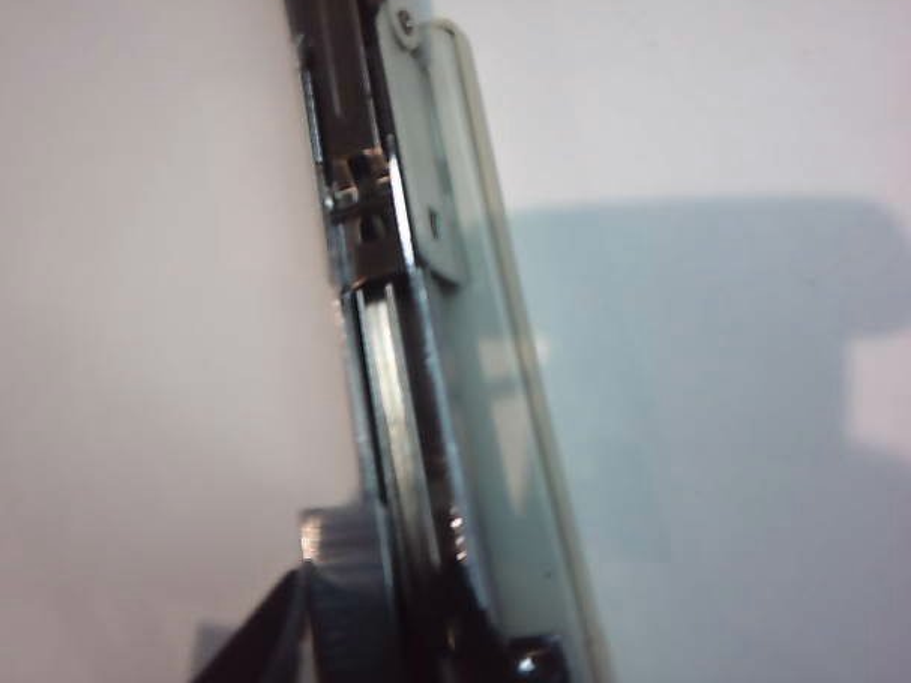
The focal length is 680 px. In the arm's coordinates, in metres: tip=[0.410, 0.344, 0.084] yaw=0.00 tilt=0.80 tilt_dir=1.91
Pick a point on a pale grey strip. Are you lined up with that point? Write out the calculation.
Pale grey strip: pixel (383, 404)
Spot straight below the gripper: (375, 586)
Offset right in the image ≈ -0.003 m
Offset up in the image ≈ 0.026 m
Image right, in the arm's axes = (cos(yaw), sin(yaw)) = (cos(0.00), sin(0.00)) = (1.000, 0.000)
Image up, in the arm's axes = (-sin(yaw), cos(yaw)) = (0.000, 1.000)
Move = offset right * image right + offset up * image up = -0.003 * (1.000, 0.000) + 0.026 * (0.000, 1.000) = (-0.003, 0.026) m
Goal = tip + move = (0.410, 0.344) + (-0.003, 0.026) = (0.407, 0.370) m
Distance to move = sqrt((-0.003)^2 + 0.026^2) = 0.026 m
Lined up (within 0.02 m)? 0.026 >= 0.02, so no
